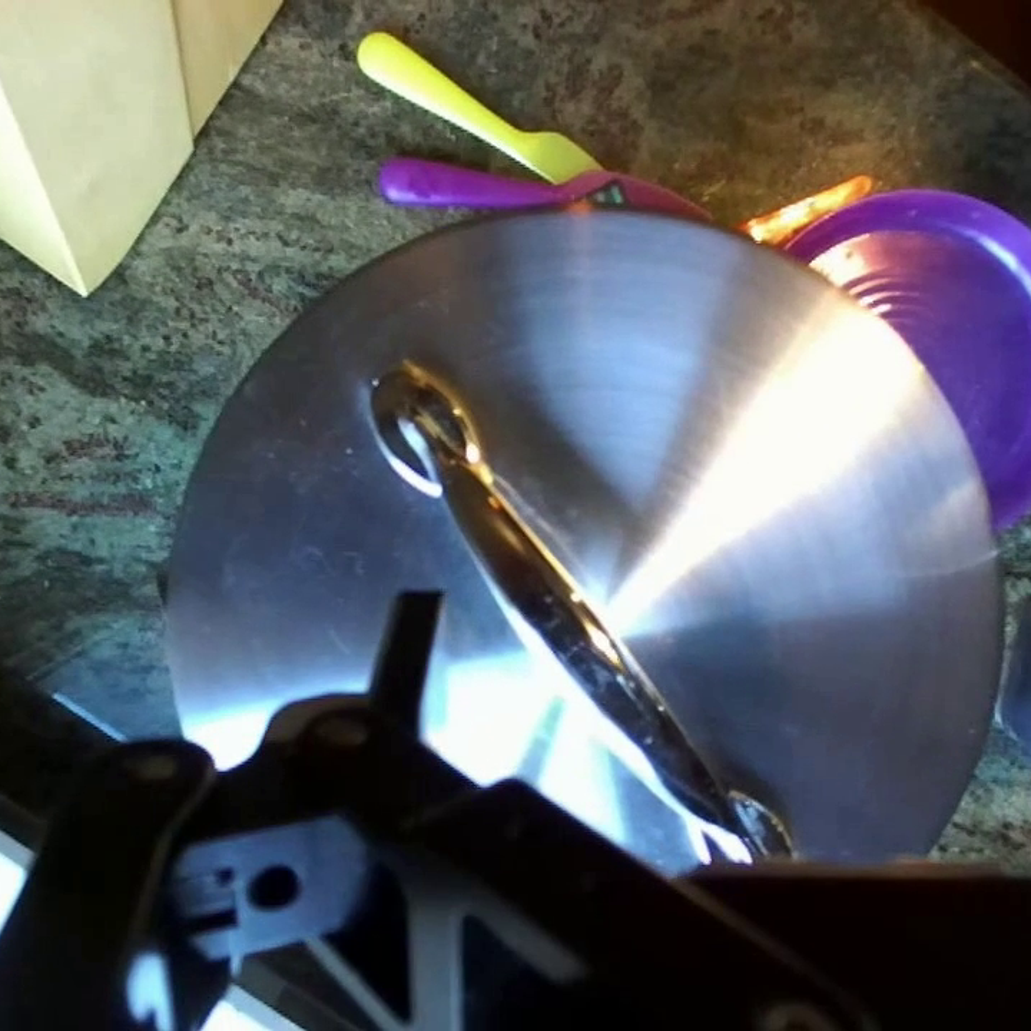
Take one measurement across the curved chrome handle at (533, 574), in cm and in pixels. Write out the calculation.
True span ≈ 12.2 cm
Opposite edges: (382, 375), (730, 832)
Span in the image = √((730 - 382)² + (832 - 375)²) = 574 px
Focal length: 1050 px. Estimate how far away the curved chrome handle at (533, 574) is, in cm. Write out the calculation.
Depth = focal length · true span / span in the image = 1050 · 12.2 / 574 = 22.3 cm
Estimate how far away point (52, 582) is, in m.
0.57
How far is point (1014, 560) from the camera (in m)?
0.57
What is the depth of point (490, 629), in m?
0.23
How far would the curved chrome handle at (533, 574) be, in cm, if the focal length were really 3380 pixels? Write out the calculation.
Depth = focal length · true span / span in the image = 3380 · 12.2 / 574 = 71.8 cm
